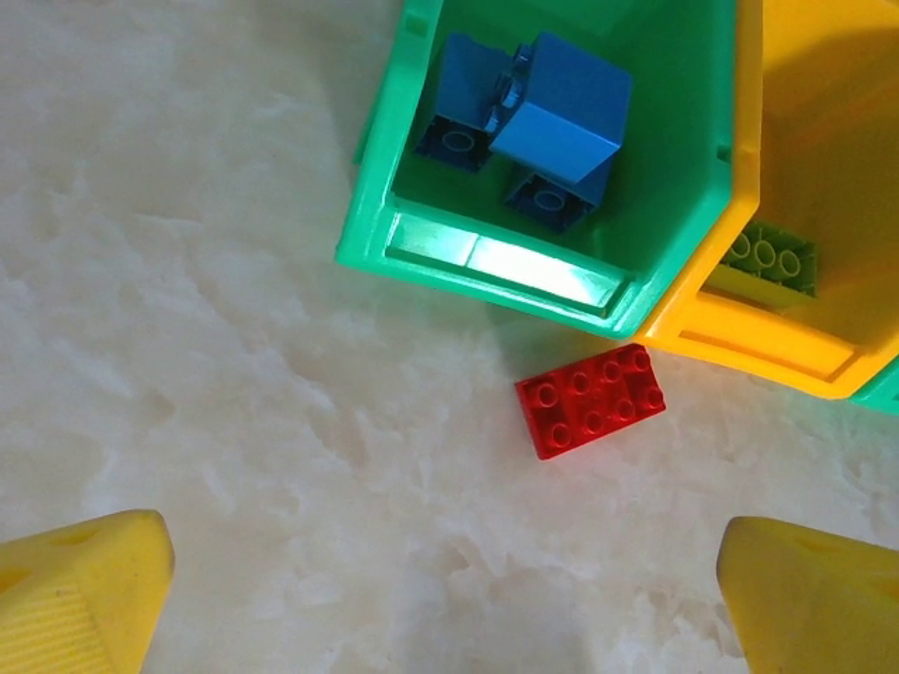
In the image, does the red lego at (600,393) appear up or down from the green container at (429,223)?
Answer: down
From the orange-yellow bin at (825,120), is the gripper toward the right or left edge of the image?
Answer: left
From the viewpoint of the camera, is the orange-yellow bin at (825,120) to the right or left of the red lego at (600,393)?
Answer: right
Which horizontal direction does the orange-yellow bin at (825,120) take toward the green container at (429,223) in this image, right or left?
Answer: left
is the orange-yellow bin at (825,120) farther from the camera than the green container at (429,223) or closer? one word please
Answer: farther
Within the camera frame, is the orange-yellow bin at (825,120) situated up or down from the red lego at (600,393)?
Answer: up
